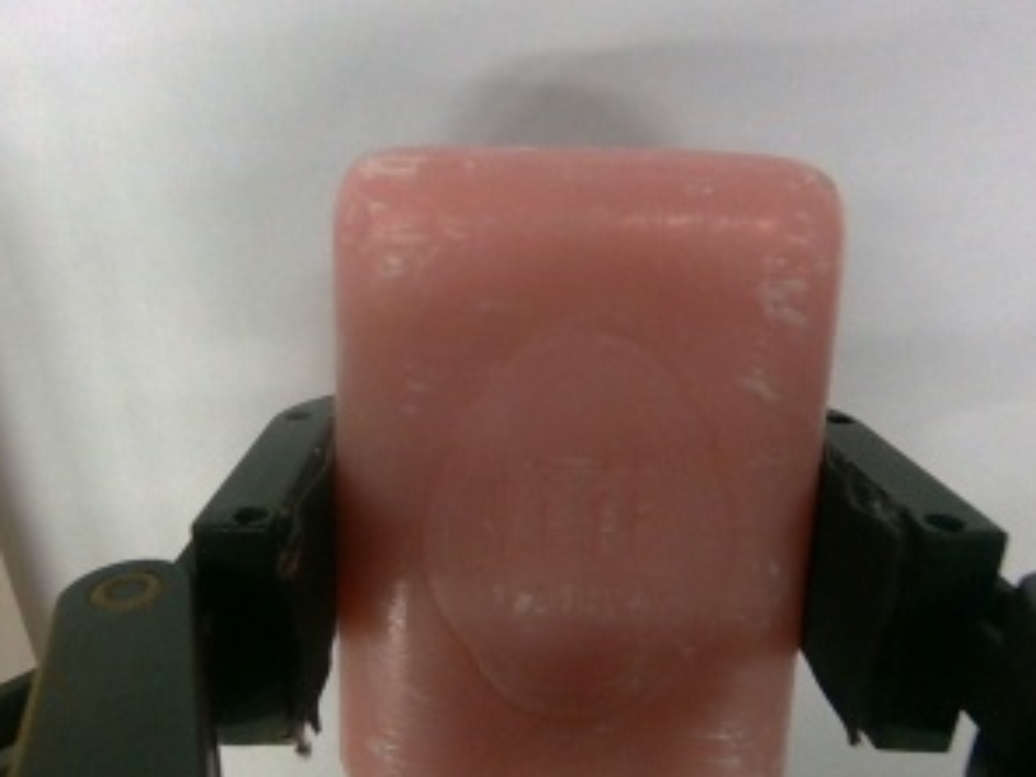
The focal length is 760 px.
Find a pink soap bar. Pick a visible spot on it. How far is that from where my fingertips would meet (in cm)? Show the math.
Where the fingertips would meet: pixel (538, 463), depth ≈ 11.2 cm
Pink soap bar: pixel (586, 288), depth ≈ 6.8 cm
Forward = object depth - fingertip depth = 6.8 - 11.2 = -4.4 cm
Right of the fingertips ≈ 0.1 cm
Down from the fingertips ≈ -1.8 cm
Distance = sqrt(forward^2 + right^2 + down^2) = sqrt((-4.4)^2 + 0.1^2 + (-1.8)^2) = 4.8 cm
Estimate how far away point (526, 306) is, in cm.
6.9
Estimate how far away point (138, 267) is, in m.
0.12
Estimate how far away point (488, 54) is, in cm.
11.0
